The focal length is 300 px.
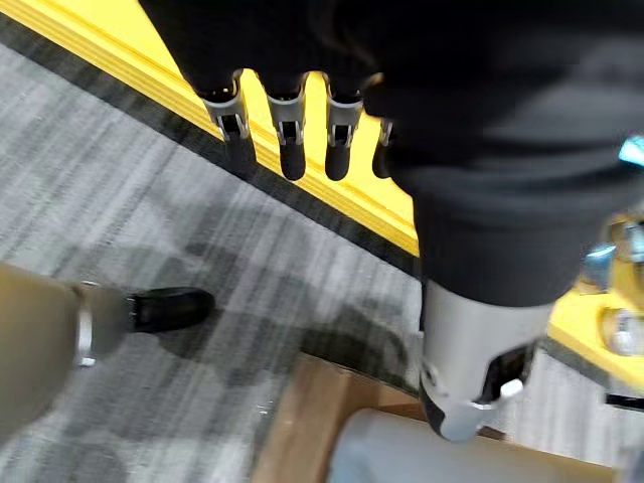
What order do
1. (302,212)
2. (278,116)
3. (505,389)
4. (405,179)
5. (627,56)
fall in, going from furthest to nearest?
(302,212) → (278,116) → (505,389) → (405,179) → (627,56)

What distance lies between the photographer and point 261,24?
0.213 ft

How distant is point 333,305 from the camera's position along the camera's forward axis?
0.550 m

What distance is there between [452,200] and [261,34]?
0.180 ft

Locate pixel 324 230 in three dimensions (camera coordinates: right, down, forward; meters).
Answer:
(-0.012, -0.037, 0.578)

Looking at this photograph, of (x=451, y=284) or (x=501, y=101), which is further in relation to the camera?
(x=451, y=284)

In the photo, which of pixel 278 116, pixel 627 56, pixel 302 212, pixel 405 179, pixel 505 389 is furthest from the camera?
pixel 302 212

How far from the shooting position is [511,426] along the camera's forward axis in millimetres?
666

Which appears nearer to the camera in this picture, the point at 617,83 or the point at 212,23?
the point at 617,83

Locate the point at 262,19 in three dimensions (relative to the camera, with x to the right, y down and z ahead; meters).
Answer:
(-0.014, -0.048, 0.064)

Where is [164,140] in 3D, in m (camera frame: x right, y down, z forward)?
(-0.275, -0.182, 0.506)

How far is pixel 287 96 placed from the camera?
12.4 cm

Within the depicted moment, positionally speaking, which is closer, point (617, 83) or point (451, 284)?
point (617, 83)

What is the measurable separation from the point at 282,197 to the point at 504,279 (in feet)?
1.707

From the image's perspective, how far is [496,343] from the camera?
0.266ft

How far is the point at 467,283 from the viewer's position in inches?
2.80

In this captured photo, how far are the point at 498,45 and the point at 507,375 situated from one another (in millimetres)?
87

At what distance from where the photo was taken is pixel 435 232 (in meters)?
0.069

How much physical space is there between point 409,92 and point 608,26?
2.8cm

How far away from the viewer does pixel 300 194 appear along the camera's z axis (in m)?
0.573

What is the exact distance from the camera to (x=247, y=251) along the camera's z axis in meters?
0.517

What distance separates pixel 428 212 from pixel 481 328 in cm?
3.5
